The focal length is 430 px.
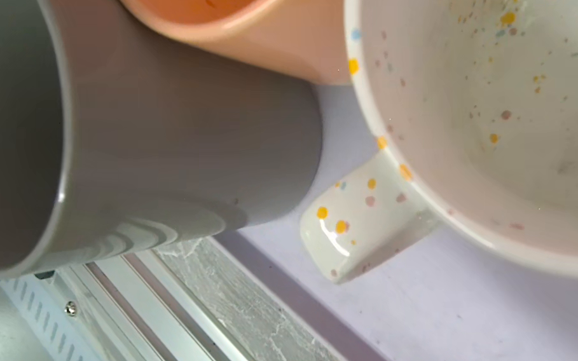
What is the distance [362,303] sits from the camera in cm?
18.5

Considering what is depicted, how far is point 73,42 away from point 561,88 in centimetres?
14.4

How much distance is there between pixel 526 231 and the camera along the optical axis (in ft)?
0.237

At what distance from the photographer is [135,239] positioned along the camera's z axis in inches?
5.23

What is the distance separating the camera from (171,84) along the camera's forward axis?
0.126 m

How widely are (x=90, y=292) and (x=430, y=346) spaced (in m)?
0.237

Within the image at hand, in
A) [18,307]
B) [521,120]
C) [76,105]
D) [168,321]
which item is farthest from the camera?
[18,307]

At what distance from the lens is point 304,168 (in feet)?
0.616

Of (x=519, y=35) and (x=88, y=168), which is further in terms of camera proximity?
(x=519, y=35)

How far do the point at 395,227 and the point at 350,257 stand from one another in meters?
0.012

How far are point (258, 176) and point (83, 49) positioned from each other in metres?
0.071

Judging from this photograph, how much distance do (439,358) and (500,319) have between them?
0.030 meters

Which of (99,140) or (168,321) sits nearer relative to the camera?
(99,140)

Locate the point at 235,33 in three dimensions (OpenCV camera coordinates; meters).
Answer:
(-0.011, -0.031, 0.103)

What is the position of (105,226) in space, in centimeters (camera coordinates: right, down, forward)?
(-4.7, 1.2, 11.9)

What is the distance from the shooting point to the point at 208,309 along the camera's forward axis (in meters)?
0.246

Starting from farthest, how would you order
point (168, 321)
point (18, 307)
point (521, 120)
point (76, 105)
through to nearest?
point (18, 307) → point (168, 321) → point (521, 120) → point (76, 105)

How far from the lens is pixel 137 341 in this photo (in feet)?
0.924

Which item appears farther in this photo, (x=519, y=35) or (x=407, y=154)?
(x=519, y=35)

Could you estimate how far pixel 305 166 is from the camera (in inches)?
7.43

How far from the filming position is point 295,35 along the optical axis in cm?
11.0

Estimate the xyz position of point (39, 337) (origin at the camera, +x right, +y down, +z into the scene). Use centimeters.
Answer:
(-18.6, 11.2, 34.2)

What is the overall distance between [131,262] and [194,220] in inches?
6.14
